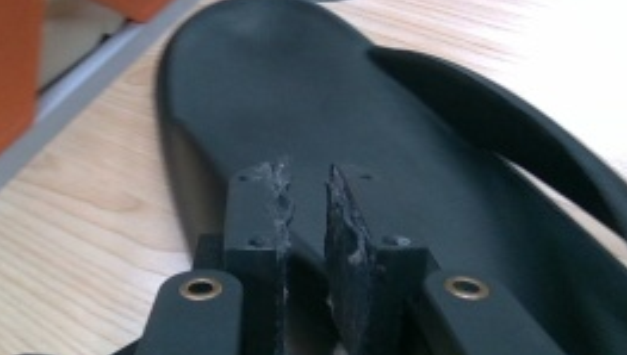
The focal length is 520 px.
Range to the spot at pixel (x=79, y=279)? 17.5 cm.
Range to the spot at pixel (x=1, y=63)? 18.0 cm.
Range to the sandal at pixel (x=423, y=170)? 18.5 cm.
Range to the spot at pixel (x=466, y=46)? 23.8 cm.
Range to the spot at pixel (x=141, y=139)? 21.3 cm.
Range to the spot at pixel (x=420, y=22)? 25.0 cm.
